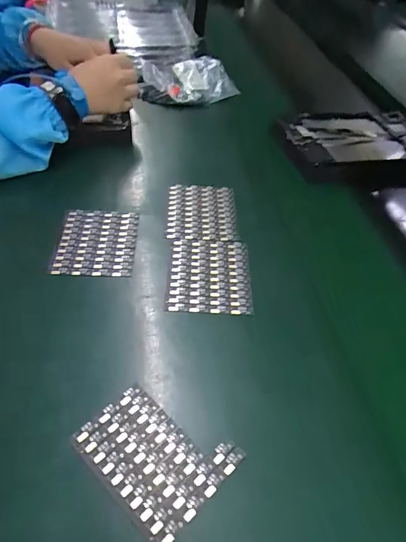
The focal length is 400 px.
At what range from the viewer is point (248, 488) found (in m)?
0.411

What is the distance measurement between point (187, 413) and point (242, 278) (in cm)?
14.4

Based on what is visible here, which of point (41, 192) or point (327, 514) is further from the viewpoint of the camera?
point (41, 192)

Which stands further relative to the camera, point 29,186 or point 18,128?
point 29,186

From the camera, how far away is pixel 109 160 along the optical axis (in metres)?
0.583

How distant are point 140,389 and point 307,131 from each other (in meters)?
0.505

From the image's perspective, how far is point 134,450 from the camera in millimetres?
295

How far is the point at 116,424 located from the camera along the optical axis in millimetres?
306

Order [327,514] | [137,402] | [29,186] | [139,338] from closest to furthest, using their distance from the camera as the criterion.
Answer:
[137,402] → [139,338] → [327,514] → [29,186]

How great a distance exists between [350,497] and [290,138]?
490 mm

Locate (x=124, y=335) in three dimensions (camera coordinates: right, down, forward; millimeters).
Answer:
(-70, 58, 363)

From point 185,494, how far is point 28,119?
45.7cm

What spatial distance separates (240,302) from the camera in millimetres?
396

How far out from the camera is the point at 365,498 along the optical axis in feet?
1.344

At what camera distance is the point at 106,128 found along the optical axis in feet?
1.943

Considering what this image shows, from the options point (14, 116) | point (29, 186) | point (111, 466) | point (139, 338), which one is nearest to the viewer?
point (111, 466)

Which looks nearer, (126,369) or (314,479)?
(126,369)

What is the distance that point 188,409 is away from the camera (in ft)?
1.262

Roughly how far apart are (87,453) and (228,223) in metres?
0.295

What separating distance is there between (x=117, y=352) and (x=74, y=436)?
76 millimetres

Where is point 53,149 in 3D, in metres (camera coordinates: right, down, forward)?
(-0.195, -0.159, 0.527)

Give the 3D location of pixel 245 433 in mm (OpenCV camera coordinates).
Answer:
(43, 163, 403)

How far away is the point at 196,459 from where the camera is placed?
292 millimetres
